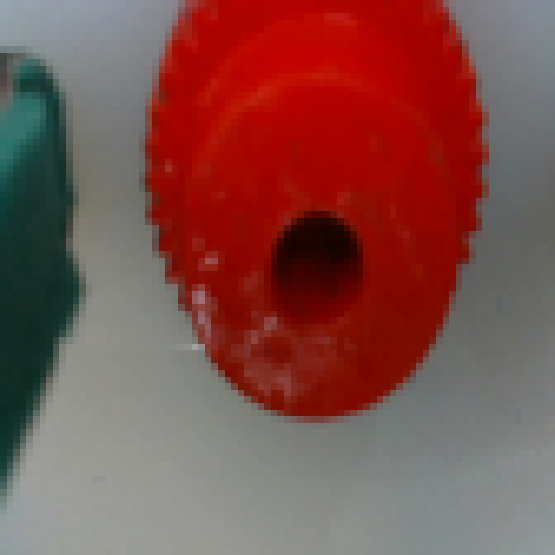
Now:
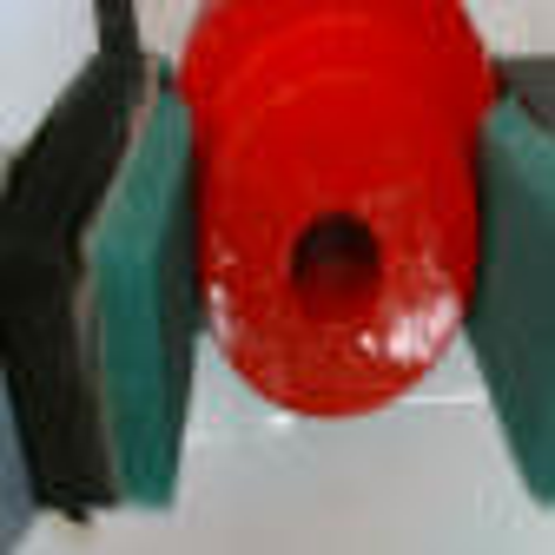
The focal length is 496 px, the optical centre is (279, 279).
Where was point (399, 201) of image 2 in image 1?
moved
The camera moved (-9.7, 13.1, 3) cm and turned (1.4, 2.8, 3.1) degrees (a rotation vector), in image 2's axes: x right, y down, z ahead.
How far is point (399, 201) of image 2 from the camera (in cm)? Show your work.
In image 1: it moved, so can't triangulate
Depth by eye ≈ 9.2 cm
